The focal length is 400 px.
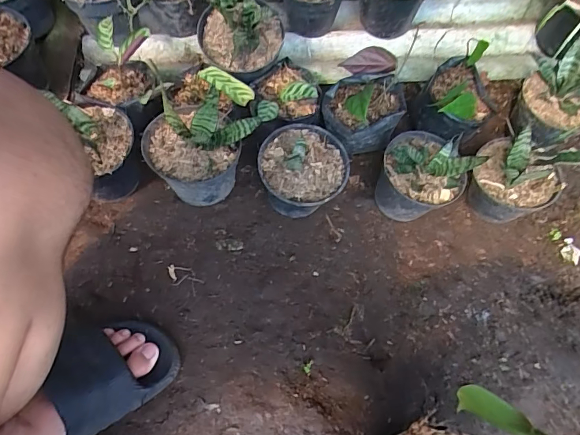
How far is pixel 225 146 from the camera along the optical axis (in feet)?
1.830

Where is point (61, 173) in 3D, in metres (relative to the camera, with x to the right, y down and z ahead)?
(-0.105, -0.020, 0.186)

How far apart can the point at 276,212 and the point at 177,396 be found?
0.289 m

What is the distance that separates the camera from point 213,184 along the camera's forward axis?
0.550 metres

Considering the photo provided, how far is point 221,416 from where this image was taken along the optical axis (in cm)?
51.9

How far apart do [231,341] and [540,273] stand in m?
0.473

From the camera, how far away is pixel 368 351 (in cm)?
56.0

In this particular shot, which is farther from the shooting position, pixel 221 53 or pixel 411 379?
pixel 221 53

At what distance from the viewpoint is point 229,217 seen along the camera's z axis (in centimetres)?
62.3

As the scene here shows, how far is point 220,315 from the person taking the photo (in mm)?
572

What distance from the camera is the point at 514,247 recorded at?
25.03 inches

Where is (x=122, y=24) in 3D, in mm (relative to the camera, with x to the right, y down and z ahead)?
(-278, -321, 673)

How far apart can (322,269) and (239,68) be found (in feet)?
1.072

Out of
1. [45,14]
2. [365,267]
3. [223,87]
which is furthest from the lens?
[45,14]

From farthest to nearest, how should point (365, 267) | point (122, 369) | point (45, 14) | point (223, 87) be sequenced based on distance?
point (45, 14) > point (365, 267) > point (223, 87) > point (122, 369)

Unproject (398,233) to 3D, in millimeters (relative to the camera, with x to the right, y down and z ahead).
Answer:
(170, 25, 633)

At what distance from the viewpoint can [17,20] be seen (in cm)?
61.4

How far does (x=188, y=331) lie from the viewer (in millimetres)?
560

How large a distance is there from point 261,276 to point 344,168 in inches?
7.77

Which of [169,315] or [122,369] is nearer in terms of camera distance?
[122,369]

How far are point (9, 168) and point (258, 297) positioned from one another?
0.449 metres

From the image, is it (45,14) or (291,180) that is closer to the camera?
(291,180)

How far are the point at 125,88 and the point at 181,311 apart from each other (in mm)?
356
